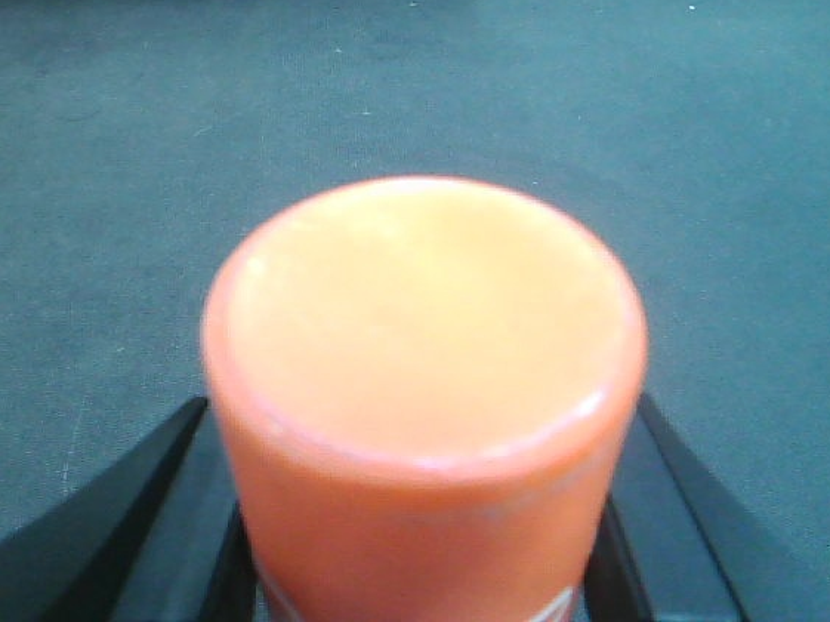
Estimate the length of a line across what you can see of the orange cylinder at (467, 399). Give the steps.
Physical size ≈ 4.3 cm
Edges: (210, 399), (636, 399)
Apparent size = 636 − 210 = 426 px
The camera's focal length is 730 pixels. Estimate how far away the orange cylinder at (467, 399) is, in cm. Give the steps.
Depth = focal length × physical size ÷ apparent size = 730 × 4.3 ÷ 426 = 7.4 cm
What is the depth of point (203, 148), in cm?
61.6
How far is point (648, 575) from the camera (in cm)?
7.4
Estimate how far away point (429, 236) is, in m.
0.090
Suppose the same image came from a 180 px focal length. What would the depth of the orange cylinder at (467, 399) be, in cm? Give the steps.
Depth = focal length × physical size ÷ apparent size = 180 × 4.3 ÷ 426 = 1.8 cm
